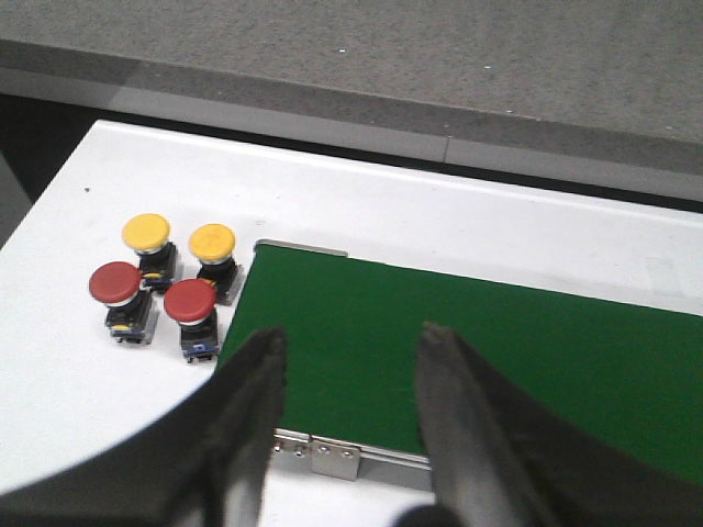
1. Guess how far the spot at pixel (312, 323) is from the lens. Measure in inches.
16.0 inches.
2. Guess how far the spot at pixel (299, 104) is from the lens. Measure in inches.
22.5 inches.
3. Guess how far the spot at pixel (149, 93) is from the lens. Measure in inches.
23.8 inches.
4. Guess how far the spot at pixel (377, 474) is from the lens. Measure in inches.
16.1 inches.
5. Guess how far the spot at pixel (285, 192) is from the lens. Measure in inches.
22.9 inches.
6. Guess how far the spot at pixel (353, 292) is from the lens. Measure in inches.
16.8 inches.
